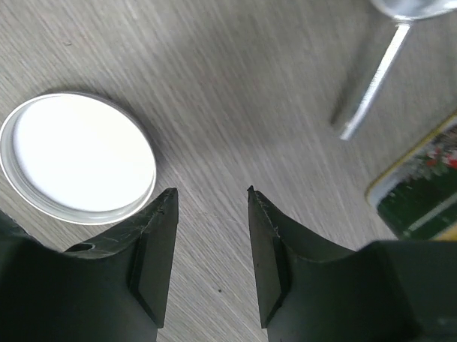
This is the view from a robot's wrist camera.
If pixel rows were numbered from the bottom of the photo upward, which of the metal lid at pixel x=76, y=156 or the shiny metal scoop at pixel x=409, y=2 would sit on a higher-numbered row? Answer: the shiny metal scoop
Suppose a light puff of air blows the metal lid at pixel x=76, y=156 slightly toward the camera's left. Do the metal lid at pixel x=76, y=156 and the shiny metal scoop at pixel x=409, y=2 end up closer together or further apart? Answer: further apart
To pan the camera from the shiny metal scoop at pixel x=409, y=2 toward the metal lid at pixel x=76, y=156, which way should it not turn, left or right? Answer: right
